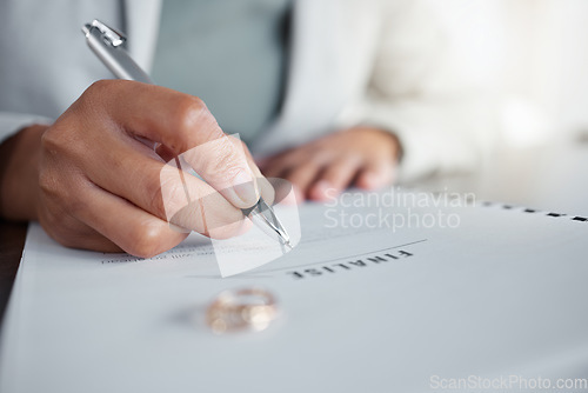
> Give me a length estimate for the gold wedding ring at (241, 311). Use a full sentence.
At its longest, the gold wedding ring at (241, 311) measures roughly 21 millimetres.
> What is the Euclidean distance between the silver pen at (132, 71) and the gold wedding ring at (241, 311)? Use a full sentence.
The actual distance between the silver pen at (132, 71) and the gold wedding ring at (241, 311) is close to 137 millimetres.
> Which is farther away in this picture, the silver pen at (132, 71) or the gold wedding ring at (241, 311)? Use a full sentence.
Given the silver pen at (132, 71) and the gold wedding ring at (241, 311), the farther one from the lens is the silver pen.
